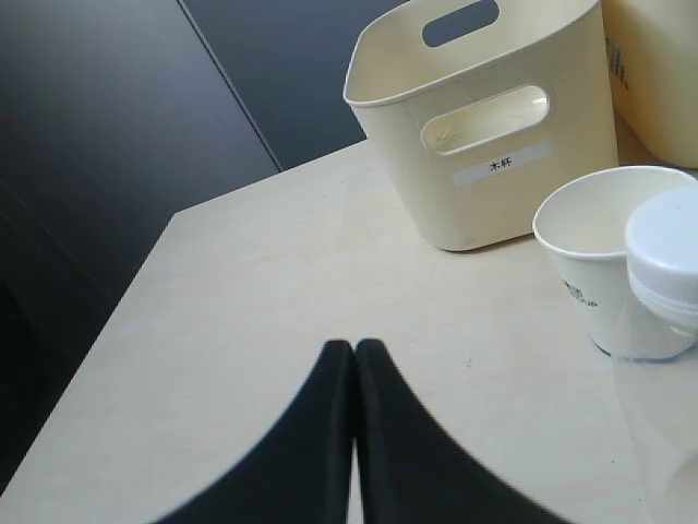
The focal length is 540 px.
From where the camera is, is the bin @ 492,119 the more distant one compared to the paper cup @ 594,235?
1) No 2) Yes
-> 2) Yes
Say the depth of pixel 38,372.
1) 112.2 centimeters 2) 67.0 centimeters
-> 1) 112.2 centimeters
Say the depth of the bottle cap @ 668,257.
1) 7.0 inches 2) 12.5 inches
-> 1) 7.0 inches
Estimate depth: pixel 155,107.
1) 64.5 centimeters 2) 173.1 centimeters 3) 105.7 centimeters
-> 3) 105.7 centimeters
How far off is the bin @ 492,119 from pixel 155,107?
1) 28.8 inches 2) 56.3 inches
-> 1) 28.8 inches
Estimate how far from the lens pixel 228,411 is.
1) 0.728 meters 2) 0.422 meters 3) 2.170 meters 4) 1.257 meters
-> 2) 0.422 meters
